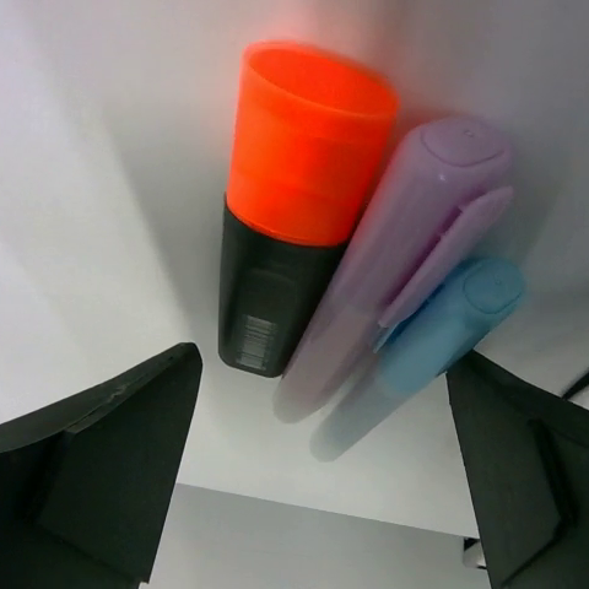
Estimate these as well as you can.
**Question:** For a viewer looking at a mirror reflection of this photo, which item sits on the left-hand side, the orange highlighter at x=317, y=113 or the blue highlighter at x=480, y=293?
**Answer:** the blue highlighter

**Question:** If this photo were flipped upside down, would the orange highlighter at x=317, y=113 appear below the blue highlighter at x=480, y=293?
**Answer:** yes

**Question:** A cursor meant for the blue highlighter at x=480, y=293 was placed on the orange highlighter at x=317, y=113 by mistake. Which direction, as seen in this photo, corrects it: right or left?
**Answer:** right

